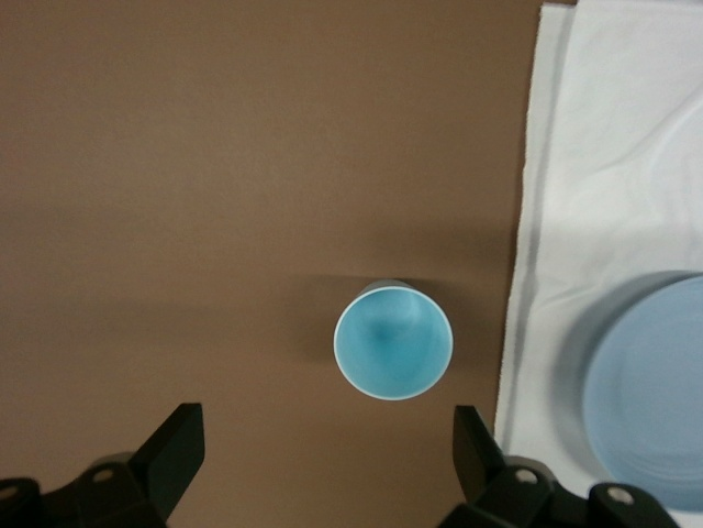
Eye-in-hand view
camera to the spot at pixel column 96, row 22 distance pls
Answer in a sentence.
That's 32.7cm.
How far into the scene is the spot at pixel column 460, row 281, counting from the camera? Tell me briefly.
Somewhere near 34.8cm.
Looking at this photo, what's the depth of the spot at pixel column 316, row 288? Tell me briefly.
Looks like 35.3cm.
Range to the spot at pixel column 140, row 36? Tell me briefly.
32.7cm from the camera.
